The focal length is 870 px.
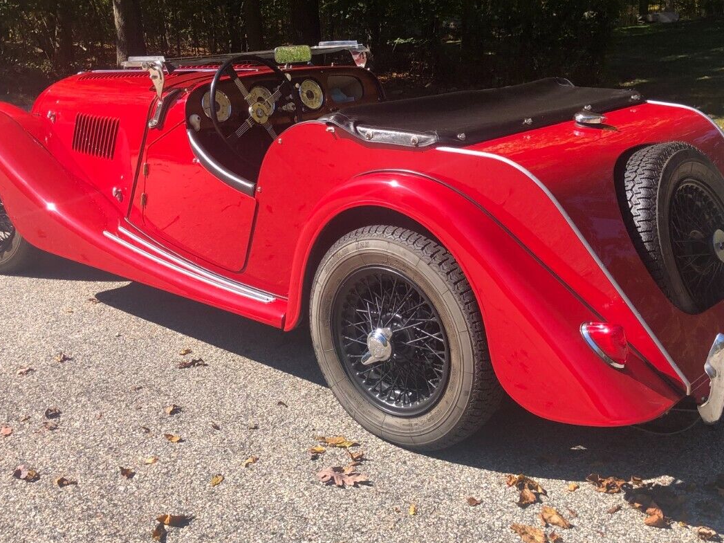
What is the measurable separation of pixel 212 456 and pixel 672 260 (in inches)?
74.0

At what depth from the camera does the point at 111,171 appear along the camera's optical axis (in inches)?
184

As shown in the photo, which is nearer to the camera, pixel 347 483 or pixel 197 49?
pixel 347 483

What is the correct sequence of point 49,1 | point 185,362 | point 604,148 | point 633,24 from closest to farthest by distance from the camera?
point 604,148
point 185,362
point 49,1
point 633,24

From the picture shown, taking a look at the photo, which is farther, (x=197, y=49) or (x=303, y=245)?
(x=197, y=49)

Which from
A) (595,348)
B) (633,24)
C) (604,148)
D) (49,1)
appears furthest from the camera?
(633,24)

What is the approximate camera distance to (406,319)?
330 centimetres

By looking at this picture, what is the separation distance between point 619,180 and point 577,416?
3.03ft

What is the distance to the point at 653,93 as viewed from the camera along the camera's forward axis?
42.3 ft

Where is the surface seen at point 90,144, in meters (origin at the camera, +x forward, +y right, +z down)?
(4.81, -1.50, -0.70)

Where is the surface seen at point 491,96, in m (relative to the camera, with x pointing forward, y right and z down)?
(4.17, 0.62, -0.84)

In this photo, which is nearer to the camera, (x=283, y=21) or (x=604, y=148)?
(x=604, y=148)

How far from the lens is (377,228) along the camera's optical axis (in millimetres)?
3299

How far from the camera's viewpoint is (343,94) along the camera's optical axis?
16.3 ft

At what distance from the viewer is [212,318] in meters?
4.81

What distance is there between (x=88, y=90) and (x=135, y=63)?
1.32 ft

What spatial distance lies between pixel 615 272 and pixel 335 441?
1301 mm

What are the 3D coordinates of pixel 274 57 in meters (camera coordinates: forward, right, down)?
(4.46, -0.45, -1.10)

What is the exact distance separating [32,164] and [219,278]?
1.54 metres

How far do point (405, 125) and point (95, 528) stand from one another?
6.22 feet

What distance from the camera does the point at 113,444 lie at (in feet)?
11.6

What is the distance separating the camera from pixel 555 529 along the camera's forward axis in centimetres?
292

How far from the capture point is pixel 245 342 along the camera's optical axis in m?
4.48
